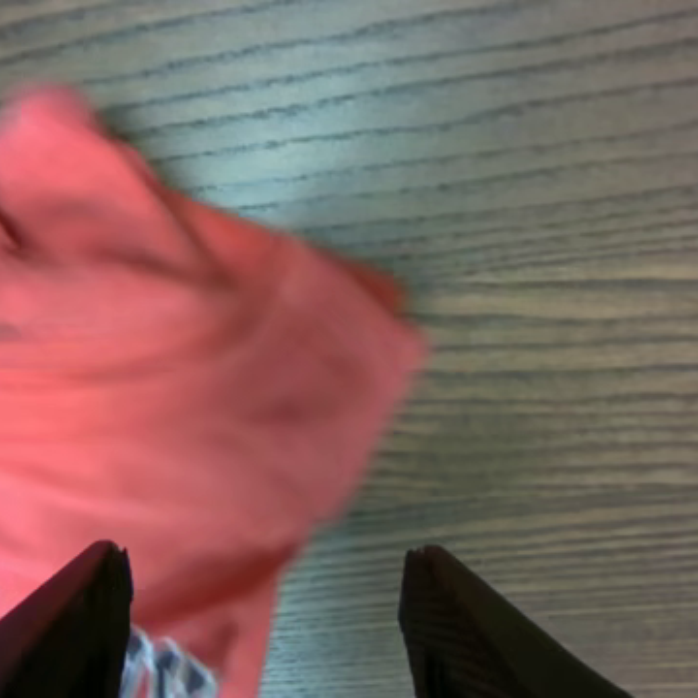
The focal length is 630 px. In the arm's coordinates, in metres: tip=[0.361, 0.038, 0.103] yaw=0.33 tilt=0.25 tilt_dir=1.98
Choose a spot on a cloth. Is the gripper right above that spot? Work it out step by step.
Cloth: pixel (181, 357)
Going straight down, the gripper lands at: (272, 395)
Offset right in the picture ≈ -0.029 m
Offset up in the picture ≈ 0.012 m
Picture right, in the arm's axes = (cos(yaw), sin(yaw)) = (cos(0.33), sin(0.33)) = (0.946, 0.324)
Picture up, in the arm's axes = (-sin(yaw), cos(yaw)) = (-0.324, 0.946)
Move = offset right * picture right + offset up * picture up = -0.029 * (0.946, 0.324) + 0.012 * (-0.324, 0.946) = (-0.031, 0.002) m
Goal = tip + move = (0.361, 0.038) + (-0.031, 0.002) = (0.330, 0.040) m
Length of the move = sqrt((-0.031)^2 + 0.002^2) = 0.031 m
Lined up (within 0.02 m)? 0.031 >= 0.02, so no
